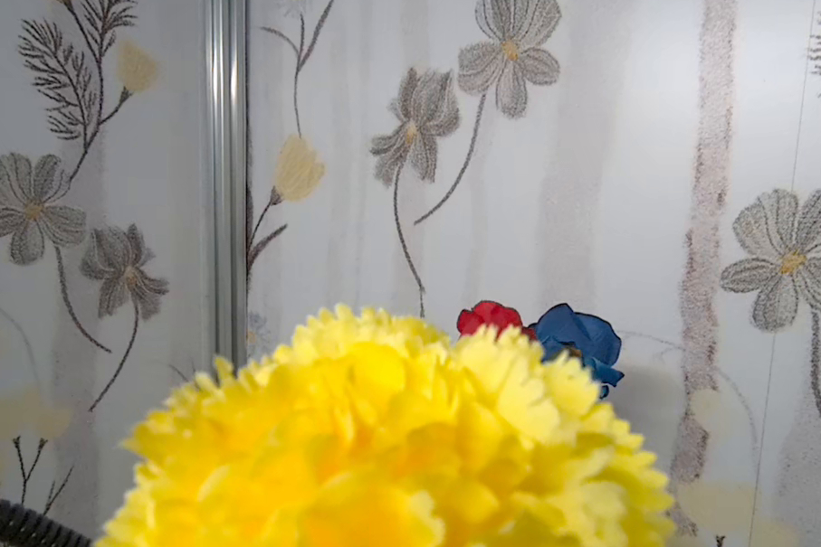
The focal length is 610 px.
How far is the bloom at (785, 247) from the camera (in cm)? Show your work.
Actual size ≈ 7.8 cm
Edge pixels: (771, 191), (799, 299)
Size in pixels = √((799 − 771)² + (299 − 191)²) = 112 px
Depth = focal length × actual size / size in pixels = 610 × 7.8 / 112 = 42.5 cm
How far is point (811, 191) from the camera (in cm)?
44.3
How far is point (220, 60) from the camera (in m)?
0.714
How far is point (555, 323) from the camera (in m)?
0.409
